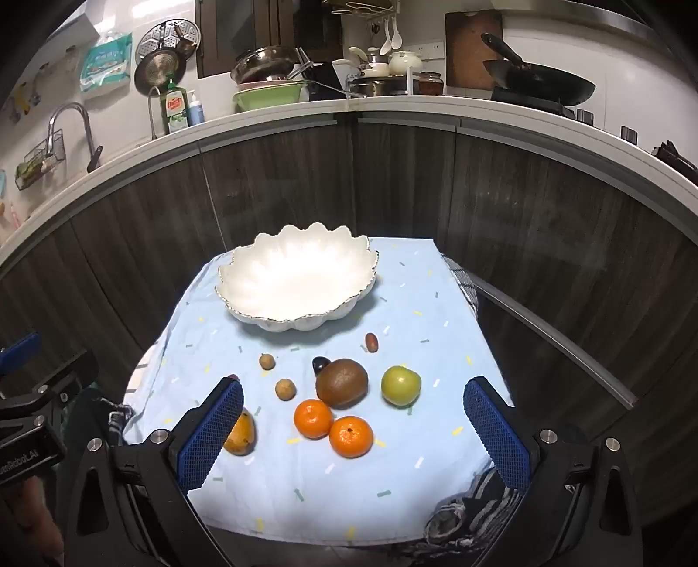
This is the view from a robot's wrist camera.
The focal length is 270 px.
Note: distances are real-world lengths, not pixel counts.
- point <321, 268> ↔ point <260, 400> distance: 29.4 cm.
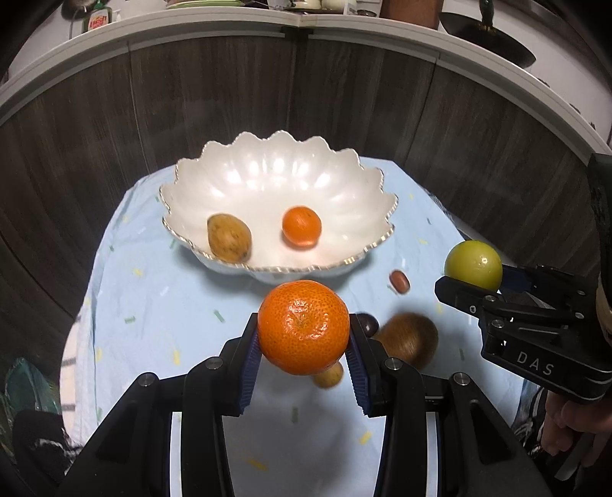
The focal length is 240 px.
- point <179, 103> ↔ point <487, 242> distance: 75.8 cm.
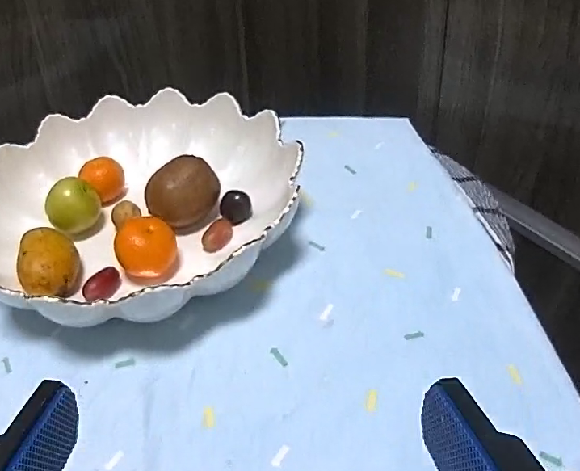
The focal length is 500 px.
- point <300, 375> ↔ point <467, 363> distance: 10.7 cm.
